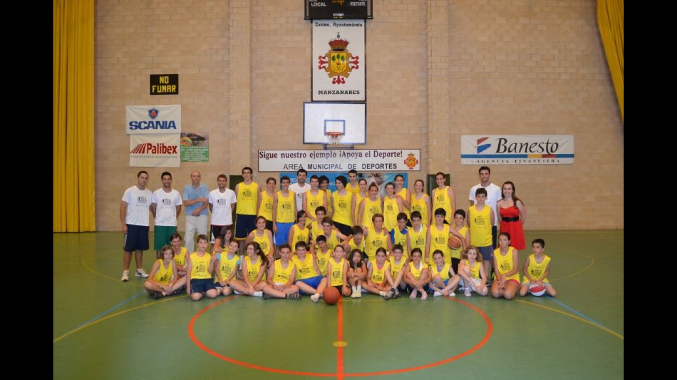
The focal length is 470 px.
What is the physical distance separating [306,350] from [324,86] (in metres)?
9.70

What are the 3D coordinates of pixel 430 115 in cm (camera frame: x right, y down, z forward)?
(257, -209, 1303)

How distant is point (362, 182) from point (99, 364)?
5.35 meters

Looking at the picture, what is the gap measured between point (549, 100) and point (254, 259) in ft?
34.5

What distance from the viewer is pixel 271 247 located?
7578mm

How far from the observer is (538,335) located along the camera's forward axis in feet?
16.7

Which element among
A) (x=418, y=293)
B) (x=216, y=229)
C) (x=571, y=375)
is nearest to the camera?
(x=571, y=375)

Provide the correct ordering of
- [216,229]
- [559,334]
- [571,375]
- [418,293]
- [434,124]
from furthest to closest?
[434,124] → [216,229] → [418,293] → [559,334] → [571,375]

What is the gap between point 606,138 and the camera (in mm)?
13547

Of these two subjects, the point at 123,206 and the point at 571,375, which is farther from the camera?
the point at 123,206

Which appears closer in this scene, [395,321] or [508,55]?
[395,321]

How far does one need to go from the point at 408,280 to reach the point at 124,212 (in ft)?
15.5

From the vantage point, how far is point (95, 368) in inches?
167

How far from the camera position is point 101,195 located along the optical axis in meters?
13.8

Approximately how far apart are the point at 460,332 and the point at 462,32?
34.2 ft

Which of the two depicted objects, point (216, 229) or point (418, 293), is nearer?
point (418, 293)

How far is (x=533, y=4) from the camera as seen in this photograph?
13.4 meters

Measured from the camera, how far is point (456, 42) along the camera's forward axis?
13375mm

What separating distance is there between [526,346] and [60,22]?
575 inches

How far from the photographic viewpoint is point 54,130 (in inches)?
544

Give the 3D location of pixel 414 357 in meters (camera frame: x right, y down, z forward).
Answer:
(0.73, 1.60, 4.46)

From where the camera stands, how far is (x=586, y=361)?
4379 mm

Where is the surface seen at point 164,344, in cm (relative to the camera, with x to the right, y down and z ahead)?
(-180, 160, 482)
